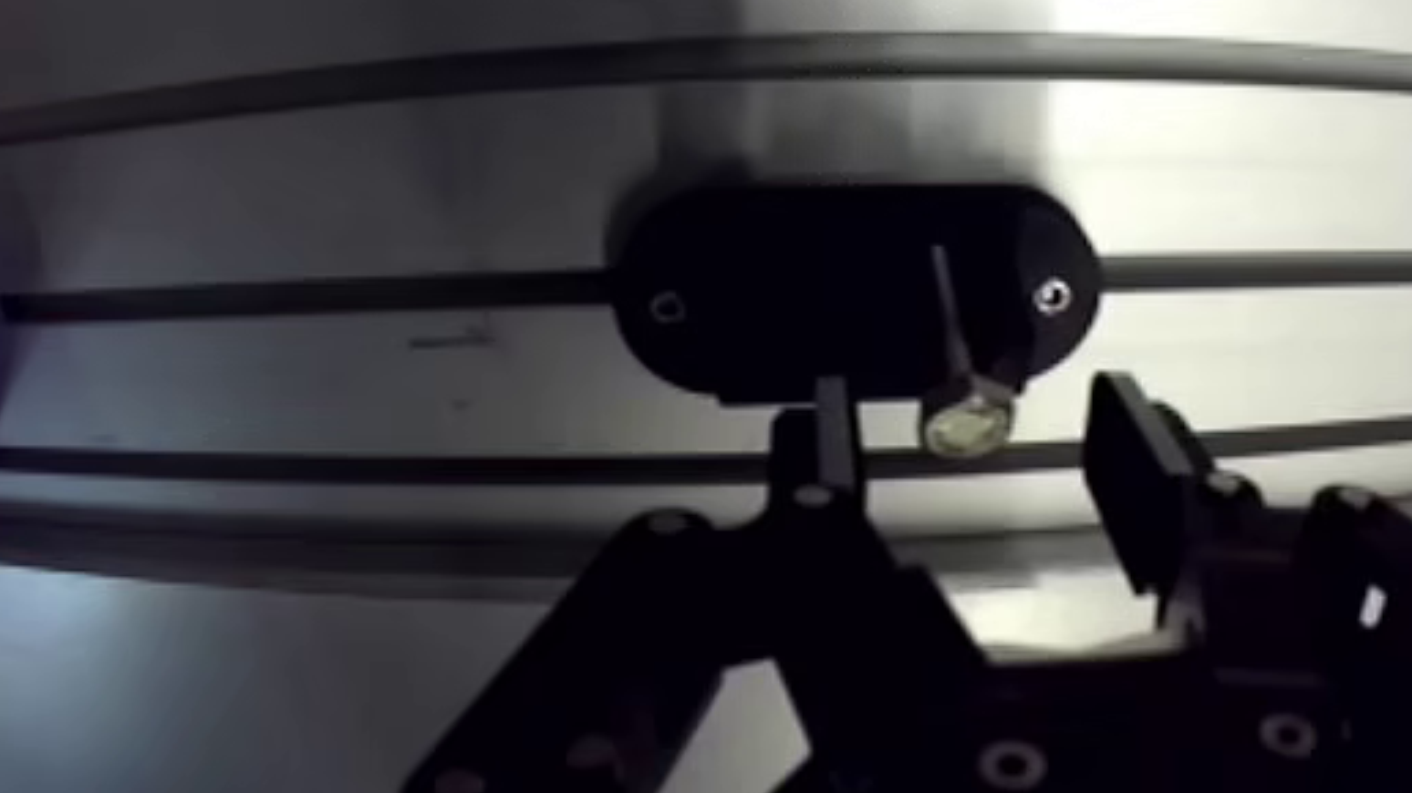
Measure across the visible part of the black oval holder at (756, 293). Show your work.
Real size ≈ 10.3 cm
Opposite edges: (611, 296), (1101, 296)
Size in the image = 1101 − 611 = 490 px
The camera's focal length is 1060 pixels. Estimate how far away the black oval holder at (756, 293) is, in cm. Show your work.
Distance from the camera = focal length × real size ÷ size in the image = 1060 × 10.3 ÷ 490 = 22.3 cm
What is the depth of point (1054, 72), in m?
0.211
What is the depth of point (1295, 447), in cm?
25.8
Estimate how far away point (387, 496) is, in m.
0.258
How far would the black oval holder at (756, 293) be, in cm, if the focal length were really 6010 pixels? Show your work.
Distance from the camera = focal length × real size ÷ size in the image = 6010 × 10.3 ÷ 490 = 126.3 cm
